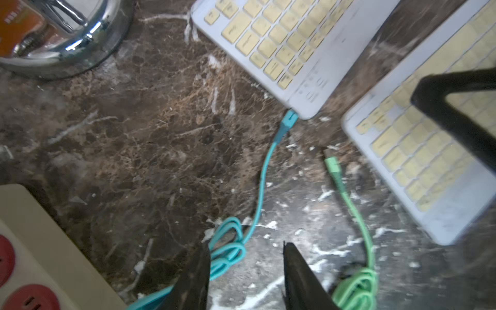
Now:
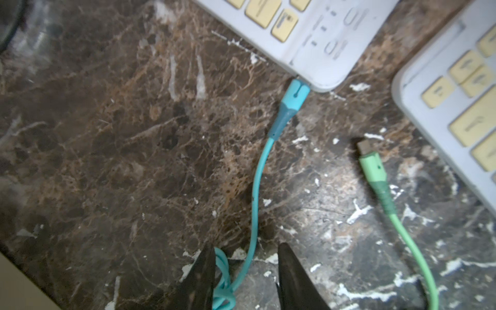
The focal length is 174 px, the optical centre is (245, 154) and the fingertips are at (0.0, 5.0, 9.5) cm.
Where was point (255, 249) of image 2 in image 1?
[259, 218]
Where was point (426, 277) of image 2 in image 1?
[365, 239]
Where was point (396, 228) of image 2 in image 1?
[347, 205]
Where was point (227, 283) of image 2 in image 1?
[240, 239]
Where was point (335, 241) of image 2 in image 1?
[311, 213]
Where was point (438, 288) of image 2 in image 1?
[372, 247]
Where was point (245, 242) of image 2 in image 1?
[252, 212]
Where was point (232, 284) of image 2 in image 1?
[243, 240]
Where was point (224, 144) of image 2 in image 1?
[244, 144]
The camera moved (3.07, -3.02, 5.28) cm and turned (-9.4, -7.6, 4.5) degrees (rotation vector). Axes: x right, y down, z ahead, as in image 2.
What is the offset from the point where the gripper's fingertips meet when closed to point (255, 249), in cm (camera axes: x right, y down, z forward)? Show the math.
In image 1: (259, 218)
Lens distortion: small
Corrected for the turn = (259, 218) rotated by (9.4, 7.6, -4.5) degrees = (285, 186)
Parallax in y = 186 - 249 = -63 px
Pixels from centre = 186 - 154 = 32 px
Depth = (focal length × move down - pixels from centre × move ahead) / parallax = (174 × (-3.02) - 32 × 5.28) / (-63) = (-525.48 - 168.96) / (-63) = -694.44 / (-63) = 11.0 cm
Right of the camera ≈ 0.6 cm
Down from the camera ≈ 5.6 cm
Offset = (right, down, depth) - fingertips = (0.6, 5.6, 11.0) - (0.0, 5.0, 9.5) = (0.6, 0.6, 1.5) cm
Between the fingers? maybe
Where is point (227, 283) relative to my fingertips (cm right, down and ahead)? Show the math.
In image 1: (240, 239)
Lens distortion: small
Corrected for the turn = (240, 239) rotated by (9.4, 7.6, -4.5) degrees = (268, 206)
Parallax in y = 206 - 283 = -77 px
Pixels from centre = 206 - 154 = 52 px
Depth = (focal length × move down - pixels from centre × move ahead) / parallax = (174 × (-3.02) - 52 × 5.28) / (-77) = (-525.48 - 274.56) / (-77) = -800.04 / (-77) = 10.4 cm
Right of the camera ≈ -1.1 cm
Down from the camera ≈ 7.2 cm
Offset = (right, down, depth) - fingertips = (-1.1, 7.2, 10.4) - (0.0, 5.0, 9.5) = (-1.1, 2.2, 0.9) cm
Between the fingers? no
